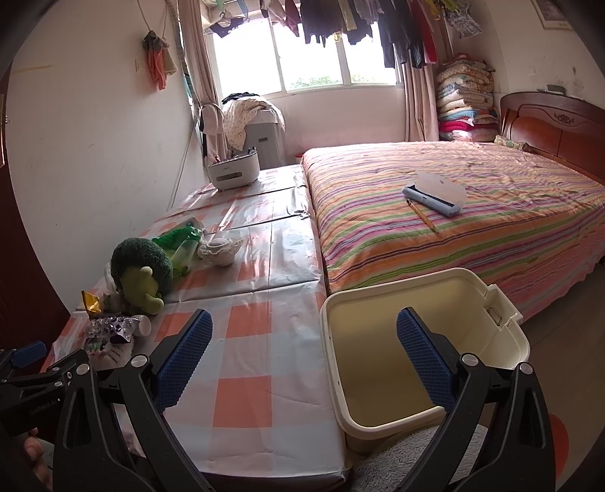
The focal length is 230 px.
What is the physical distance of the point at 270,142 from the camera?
2052 millimetres

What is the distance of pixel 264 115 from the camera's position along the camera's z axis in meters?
1.905

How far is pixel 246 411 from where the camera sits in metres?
0.166

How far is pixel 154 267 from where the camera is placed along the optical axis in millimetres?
295

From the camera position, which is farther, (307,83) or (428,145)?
(307,83)

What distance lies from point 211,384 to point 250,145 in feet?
7.169

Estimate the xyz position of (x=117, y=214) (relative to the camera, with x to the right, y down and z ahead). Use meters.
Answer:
(-0.757, -0.138, 0.715)

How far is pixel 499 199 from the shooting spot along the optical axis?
433 mm

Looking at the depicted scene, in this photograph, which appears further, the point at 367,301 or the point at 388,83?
the point at 388,83

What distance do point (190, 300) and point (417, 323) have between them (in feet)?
1.059

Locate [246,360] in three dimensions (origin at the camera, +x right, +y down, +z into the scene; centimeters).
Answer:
(-6.0, 11.7, 21.9)

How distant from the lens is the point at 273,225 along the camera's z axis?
506 millimetres

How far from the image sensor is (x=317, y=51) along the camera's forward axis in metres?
2.021

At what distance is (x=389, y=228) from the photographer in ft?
1.304

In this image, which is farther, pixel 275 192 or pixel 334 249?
pixel 275 192

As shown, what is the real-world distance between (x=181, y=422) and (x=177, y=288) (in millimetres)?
243

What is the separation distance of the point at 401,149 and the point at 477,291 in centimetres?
108.9

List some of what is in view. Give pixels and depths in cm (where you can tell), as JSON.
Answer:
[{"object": "lint brush", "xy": [434, 195], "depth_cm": 45.0}, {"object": "striped bed", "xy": [378, 230], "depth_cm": 39.5}, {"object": "empty cream bin", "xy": [377, 353]}]
